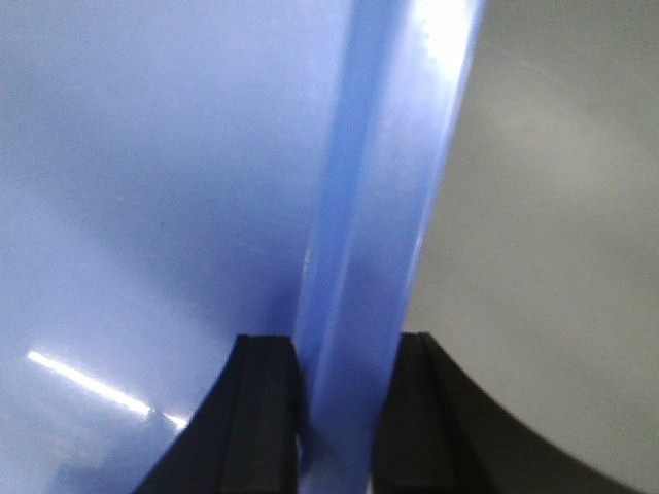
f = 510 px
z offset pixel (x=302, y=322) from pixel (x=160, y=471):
7.0 cm
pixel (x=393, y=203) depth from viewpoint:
9.1 cm
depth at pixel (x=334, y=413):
9.4 cm
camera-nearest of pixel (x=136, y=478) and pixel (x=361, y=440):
pixel (x=361, y=440)
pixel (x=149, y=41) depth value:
12.1 cm
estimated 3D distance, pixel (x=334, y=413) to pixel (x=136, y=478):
11.2 cm
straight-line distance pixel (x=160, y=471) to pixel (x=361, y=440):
3.8 cm
